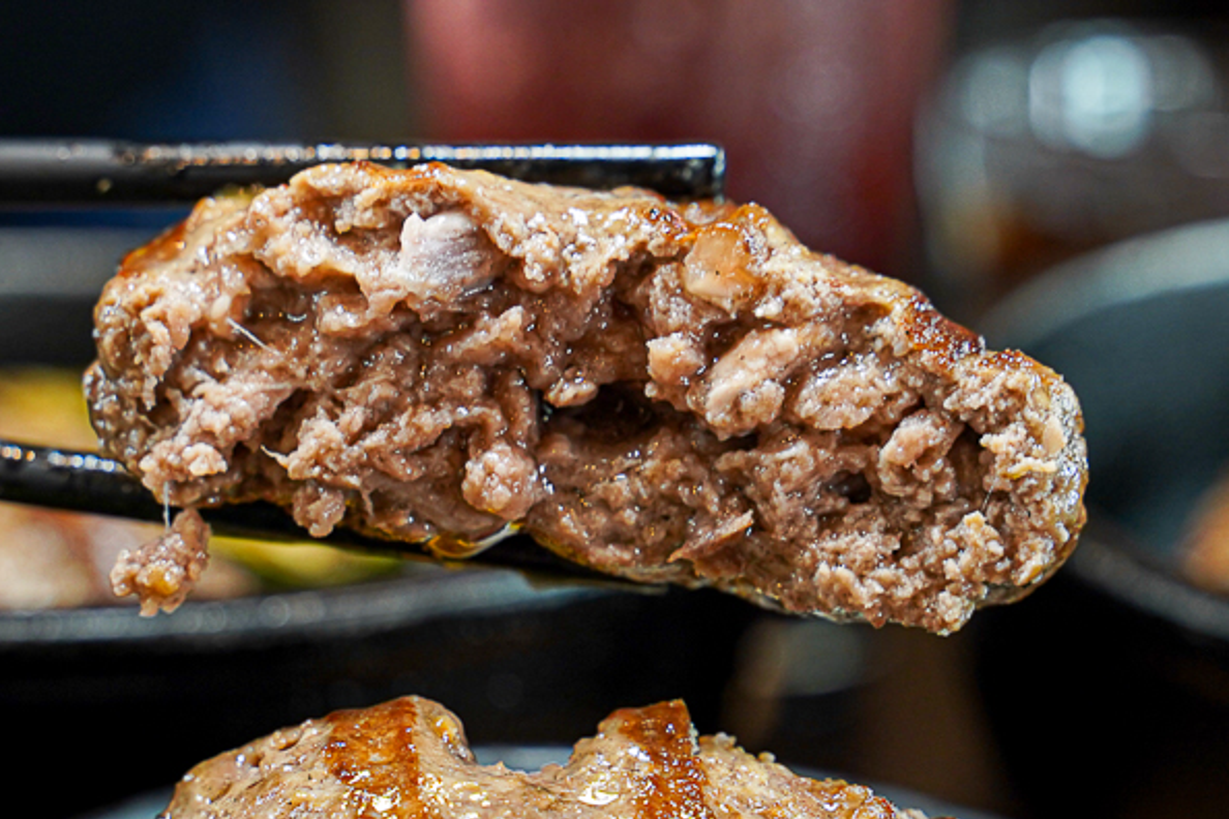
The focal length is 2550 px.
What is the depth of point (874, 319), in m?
0.218
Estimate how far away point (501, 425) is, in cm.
22.6
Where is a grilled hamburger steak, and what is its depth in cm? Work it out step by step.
Location: (584, 396)
Endpoints: (96, 313), (1081, 470)
Apparent size = sqrt((1081 - 96)^2 + (470 - 313)^2) = 997 px
True size ≈ 8.7 cm
Distance = focal length * true size / apparent size = 2550 * 8.7 / 997 = 22.3 cm
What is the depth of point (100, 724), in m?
0.303
